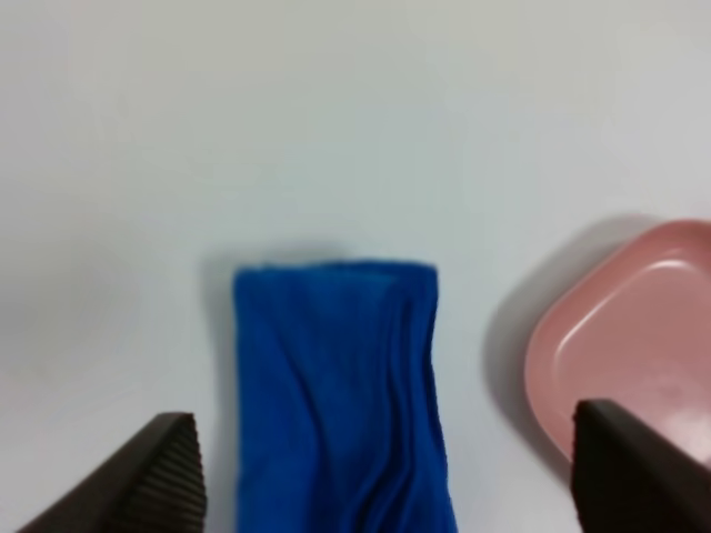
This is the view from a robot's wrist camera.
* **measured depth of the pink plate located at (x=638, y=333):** 0.34 m
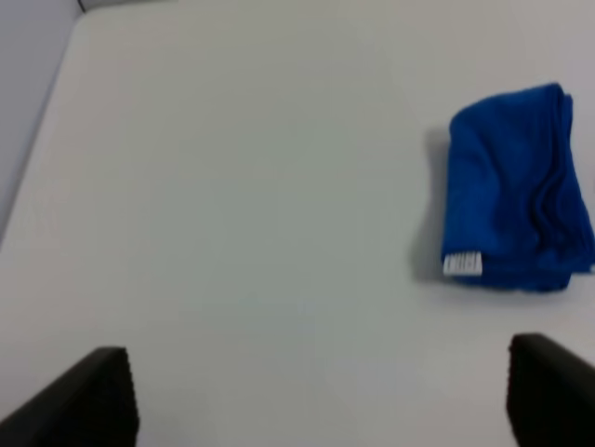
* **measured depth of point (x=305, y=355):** 0.39 m
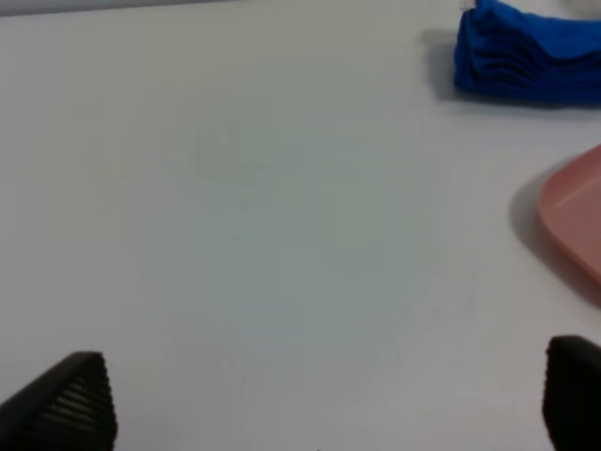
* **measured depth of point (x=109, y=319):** 0.38 m
